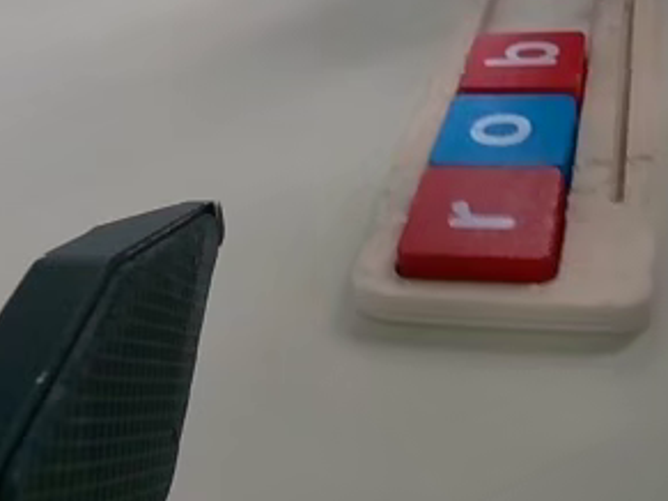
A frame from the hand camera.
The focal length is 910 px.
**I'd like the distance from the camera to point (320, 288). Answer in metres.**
Roughly 0.197 metres.

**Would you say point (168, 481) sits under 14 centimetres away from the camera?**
Yep

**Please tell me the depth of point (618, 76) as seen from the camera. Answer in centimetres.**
Close to 22.5 centimetres.

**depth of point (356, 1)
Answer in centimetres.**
Somewhere near 31.0 centimetres.

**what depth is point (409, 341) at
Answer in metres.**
Roughly 0.177 metres from the viewpoint.

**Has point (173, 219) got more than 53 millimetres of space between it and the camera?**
Yep

